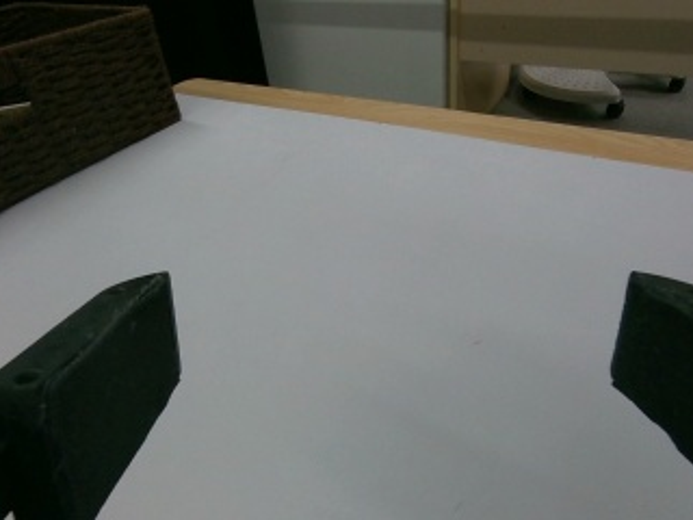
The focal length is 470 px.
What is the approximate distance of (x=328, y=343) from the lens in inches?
10.29

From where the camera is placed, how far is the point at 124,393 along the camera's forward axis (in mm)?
75

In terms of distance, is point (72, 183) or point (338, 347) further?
point (72, 183)

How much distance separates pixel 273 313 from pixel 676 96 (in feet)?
6.730

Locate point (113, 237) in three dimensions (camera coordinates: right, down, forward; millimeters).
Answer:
(-183, -18, 371)

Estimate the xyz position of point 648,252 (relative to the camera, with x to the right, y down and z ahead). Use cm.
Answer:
(18.3, -0.5, 28.2)

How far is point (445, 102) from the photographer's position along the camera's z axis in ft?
5.027

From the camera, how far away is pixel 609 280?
0.269 meters

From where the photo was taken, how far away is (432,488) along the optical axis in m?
0.194

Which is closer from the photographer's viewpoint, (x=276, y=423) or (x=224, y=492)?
(x=224, y=492)

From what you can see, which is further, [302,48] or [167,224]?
[302,48]

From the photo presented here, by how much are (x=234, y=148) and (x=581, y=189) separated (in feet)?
1.040

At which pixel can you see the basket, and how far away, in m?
(11, 131), 0.408 m

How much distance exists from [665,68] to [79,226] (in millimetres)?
1367

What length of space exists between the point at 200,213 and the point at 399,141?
7.47 inches

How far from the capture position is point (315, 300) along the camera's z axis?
28.9 centimetres

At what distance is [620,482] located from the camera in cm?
18.5

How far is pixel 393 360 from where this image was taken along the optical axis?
246mm
